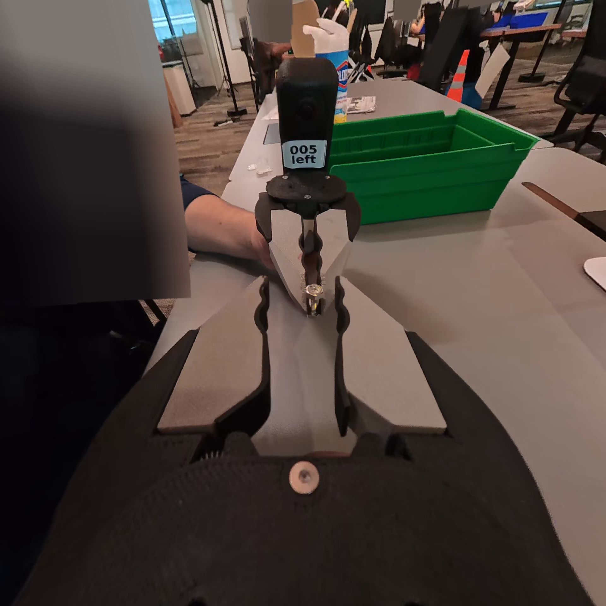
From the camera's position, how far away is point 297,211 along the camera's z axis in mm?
226

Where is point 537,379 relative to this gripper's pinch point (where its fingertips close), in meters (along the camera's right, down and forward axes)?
(0.208, 0.083, 0.073)

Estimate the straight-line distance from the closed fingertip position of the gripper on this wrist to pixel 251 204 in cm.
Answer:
41.9

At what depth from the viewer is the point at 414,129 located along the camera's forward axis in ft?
1.64

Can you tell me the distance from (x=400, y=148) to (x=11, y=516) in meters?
0.74

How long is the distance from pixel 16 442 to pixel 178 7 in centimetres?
750.7

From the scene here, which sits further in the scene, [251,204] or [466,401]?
[251,204]

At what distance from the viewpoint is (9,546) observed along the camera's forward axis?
233 millimetres

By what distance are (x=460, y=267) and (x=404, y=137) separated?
0.33 m

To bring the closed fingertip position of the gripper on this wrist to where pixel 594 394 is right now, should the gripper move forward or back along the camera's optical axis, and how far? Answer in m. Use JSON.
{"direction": "forward", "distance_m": 0.061}

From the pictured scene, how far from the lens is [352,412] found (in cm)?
7.1

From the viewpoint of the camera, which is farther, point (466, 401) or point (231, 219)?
point (231, 219)

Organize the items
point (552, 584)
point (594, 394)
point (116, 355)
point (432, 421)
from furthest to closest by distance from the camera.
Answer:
point (116, 355)
point (594, 394)
point (432, 421)
point (552, 584)

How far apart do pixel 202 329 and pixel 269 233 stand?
4.74 inches

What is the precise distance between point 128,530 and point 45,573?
0.045ft

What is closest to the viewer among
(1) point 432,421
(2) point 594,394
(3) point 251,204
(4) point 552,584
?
(4) point 552,584

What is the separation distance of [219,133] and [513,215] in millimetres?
4495

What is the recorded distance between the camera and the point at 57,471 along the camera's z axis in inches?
9.74

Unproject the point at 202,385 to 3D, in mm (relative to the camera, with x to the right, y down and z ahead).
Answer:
(-29, 23, 72)

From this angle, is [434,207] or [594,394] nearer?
[594,394]

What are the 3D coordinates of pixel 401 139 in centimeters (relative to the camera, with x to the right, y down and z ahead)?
(19.7, -32.7, 51.0)

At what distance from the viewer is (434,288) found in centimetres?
31.1

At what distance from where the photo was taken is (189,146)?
352.8 centimetres

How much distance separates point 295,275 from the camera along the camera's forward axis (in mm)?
170

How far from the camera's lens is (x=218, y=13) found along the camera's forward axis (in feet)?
15.87

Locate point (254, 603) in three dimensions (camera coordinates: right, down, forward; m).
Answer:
(-0.007, 0.043, 0.036)

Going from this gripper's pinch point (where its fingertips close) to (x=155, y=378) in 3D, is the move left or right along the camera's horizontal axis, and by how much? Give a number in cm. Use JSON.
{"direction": "left", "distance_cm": 4.3}
